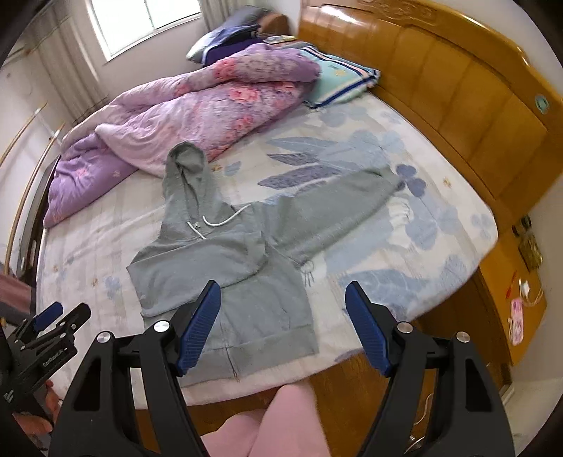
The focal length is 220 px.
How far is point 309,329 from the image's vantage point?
17.88 inches

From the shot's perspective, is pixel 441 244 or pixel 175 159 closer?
pixel 441 244

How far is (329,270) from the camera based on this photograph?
52.2 cm

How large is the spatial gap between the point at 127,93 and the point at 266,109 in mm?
1031

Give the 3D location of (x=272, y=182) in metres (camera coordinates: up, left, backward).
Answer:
(0.147, 0.024, -0.667)

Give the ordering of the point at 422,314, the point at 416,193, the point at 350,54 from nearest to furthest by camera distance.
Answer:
the point at 422,314 < the point at 416,193 < the point at 350,54

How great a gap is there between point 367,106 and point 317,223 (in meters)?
0.646

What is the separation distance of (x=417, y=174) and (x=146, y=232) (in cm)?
93.2

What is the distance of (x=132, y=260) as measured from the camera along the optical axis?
569 mm

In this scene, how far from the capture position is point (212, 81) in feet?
2.317

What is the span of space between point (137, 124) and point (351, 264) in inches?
39.87

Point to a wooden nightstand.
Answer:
(514, 281)

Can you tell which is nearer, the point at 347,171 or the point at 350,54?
the point at 347,171

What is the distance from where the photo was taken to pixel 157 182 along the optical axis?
2.403 ft

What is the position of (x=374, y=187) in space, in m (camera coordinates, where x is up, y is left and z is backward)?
(0.130, -0.288, -0.616)

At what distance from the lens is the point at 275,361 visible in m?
0.428

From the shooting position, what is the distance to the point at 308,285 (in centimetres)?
51.1

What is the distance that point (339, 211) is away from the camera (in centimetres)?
59.3
